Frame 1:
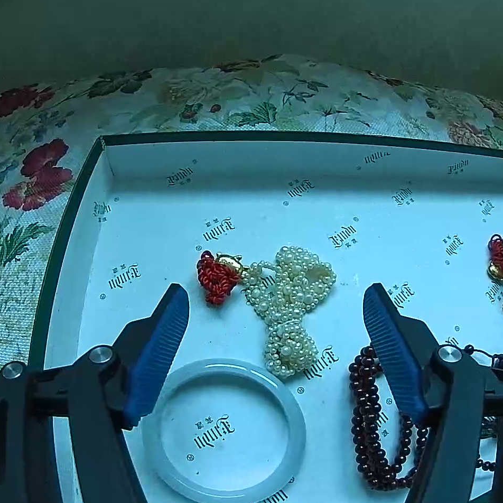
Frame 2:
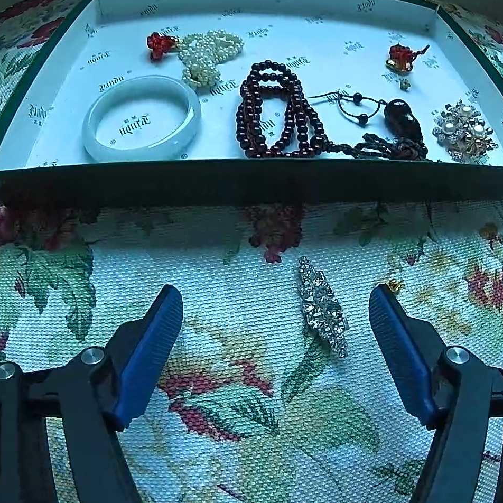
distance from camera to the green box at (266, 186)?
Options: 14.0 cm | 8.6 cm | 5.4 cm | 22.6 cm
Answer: 14.0 cm
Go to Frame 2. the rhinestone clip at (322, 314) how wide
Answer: 1.6 cm
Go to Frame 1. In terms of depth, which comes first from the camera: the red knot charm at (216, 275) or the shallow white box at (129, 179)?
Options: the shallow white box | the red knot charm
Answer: the red knot charm
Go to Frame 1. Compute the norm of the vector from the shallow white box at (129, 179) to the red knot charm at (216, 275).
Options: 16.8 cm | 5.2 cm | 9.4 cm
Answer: 9.4 cm
